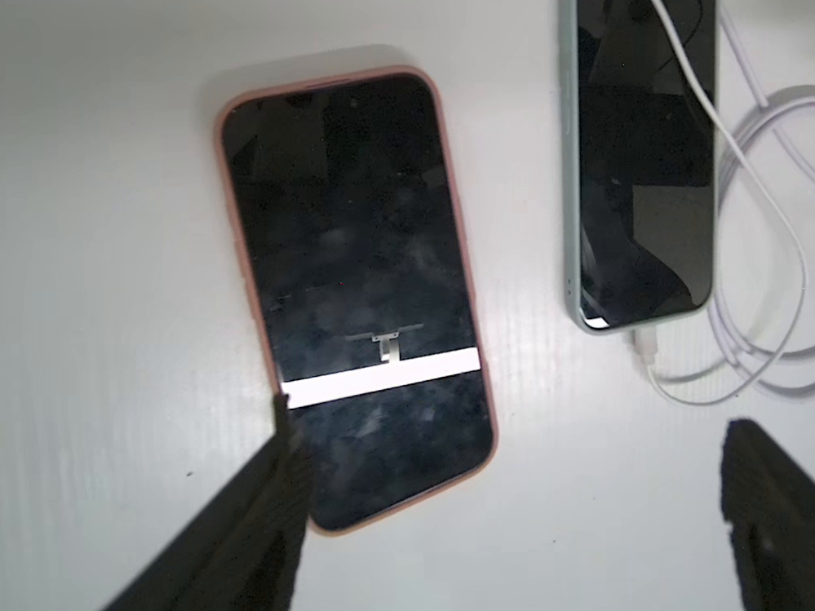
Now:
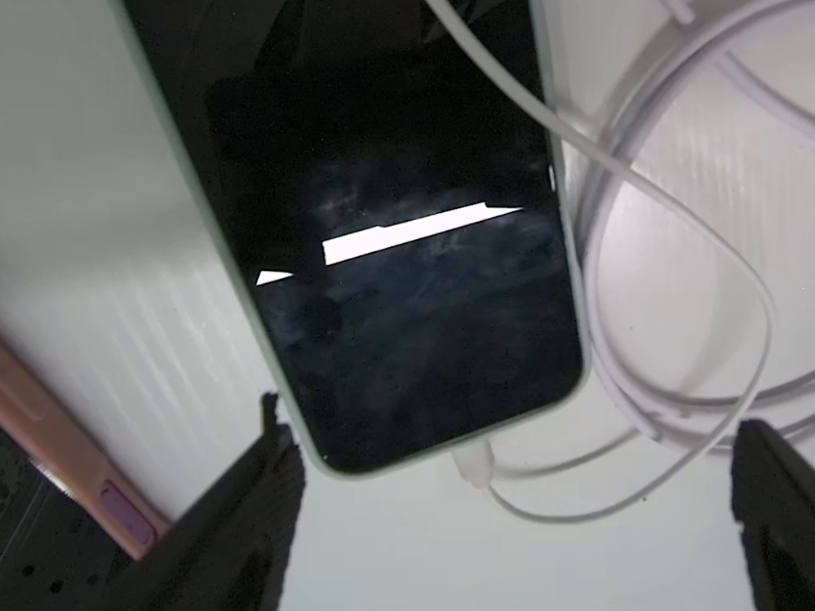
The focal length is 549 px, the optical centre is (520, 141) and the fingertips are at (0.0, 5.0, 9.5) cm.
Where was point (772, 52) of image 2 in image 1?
[796, 131]
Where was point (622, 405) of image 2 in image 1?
[720, 339]
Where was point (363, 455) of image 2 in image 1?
[601, 316]
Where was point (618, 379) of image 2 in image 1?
[722, 312]
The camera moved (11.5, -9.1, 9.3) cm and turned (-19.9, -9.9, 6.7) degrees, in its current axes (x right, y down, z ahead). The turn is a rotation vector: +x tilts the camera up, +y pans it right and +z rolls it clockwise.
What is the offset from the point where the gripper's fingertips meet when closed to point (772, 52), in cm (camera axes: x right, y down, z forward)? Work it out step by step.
Same point in image 1: (796, 131)
Lens distortion: small
Without the rotation = (796, 131) rotated by (19.9, 9.9, -6.7) degrees = (944, -130)
Disparity in y = -130 − 52 = -182 px
Pixels from centre = -130 − 141 = -271 px
Depth = (focal length × move down − pixels from centre × move ahead) / disparity = (549 × (-9.1) − (-271) × 9.3) / (-182) = (-4995.9 − (-2520.3)) / (-182) = -2475.6 / (-182) = 13.6 cm
Right of the camera = (x − centre x) × depth / focal length = (772 − 520) × 13.6 / 549 = 6.2 cm
Down from the camera = (y − centre y) × depth / focal length = (52 − 141) × 13.6 / 549 = -2.2 cm
Offset = (right, down, depth) − fingertips = (6.2, -2.2, 13.6) − (0.0, 5.0, 9.5) = (6.2, -7.2, 4.1) cm
Would the fingertips close on that exact spot? no
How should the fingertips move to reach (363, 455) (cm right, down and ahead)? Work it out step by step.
Same point in image 1: (601, 316)
Lens distortion: small
Without the rotation = (601, 316) rotated by (19.9, 9.9, -6.7) degrees = (705, 107)
Disparity in y = 107 − 455 = -348 px
Pixels from centre = 107 − 141 = -34 px
Depth = (focal length × move down − pixels from centre × move ahead) / disparity = (549 × (-9.1) − (-34) × 9.3) / (-348) = (-4995.9 − (-316.2)) / (-348) = -4679.7 / (-348) = 13.4 cm
Right of the camera ≈ -3.8 cm
Down from the camera ≈ 7.2 cm
Offset = (right, down, depth) − fingertips = (-3.8, 7.2, 13.4) − (0.0, 5.0, 9.5) = (-3.8, 2.2, 3.9) cm
Would the fingertips close on that exact spot? no
